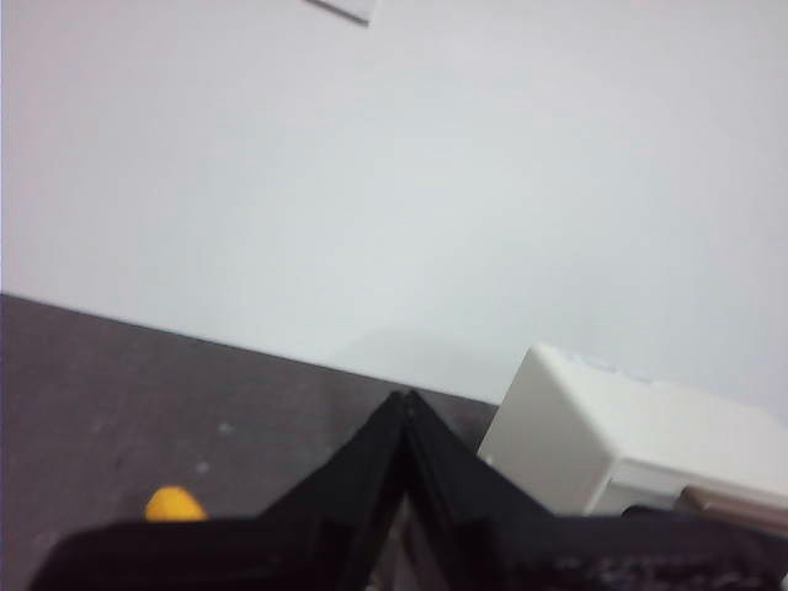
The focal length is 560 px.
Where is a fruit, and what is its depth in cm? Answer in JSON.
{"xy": [175, 504], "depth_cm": 46.5}
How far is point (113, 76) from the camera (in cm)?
62.4
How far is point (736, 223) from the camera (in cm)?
86.7
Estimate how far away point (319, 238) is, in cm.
75.6
